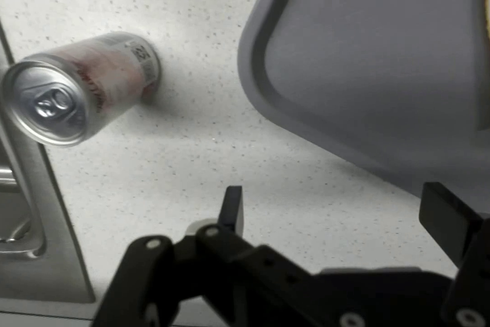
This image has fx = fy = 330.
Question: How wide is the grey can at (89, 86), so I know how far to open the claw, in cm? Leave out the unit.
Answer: 5.8

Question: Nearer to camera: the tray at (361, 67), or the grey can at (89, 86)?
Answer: grey can

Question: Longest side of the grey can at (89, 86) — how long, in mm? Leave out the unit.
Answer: 111

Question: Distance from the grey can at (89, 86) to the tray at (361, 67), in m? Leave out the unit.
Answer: 0.197

